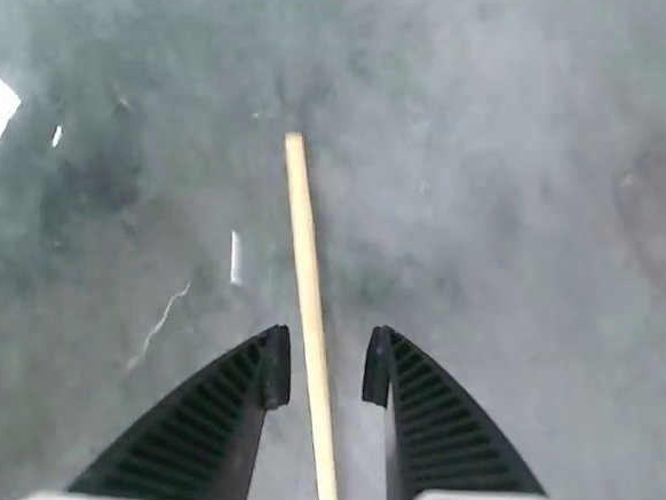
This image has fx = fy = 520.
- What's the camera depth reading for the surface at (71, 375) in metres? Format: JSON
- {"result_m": 0.160}
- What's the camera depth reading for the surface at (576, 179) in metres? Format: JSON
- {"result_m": 0.152}
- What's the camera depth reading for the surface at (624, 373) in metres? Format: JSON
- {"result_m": 0.166}
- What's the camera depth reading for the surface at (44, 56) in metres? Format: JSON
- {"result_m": 0.141}
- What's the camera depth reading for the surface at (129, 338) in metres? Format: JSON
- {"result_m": 0.158}
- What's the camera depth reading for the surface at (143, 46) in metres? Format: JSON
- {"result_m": 0.141}
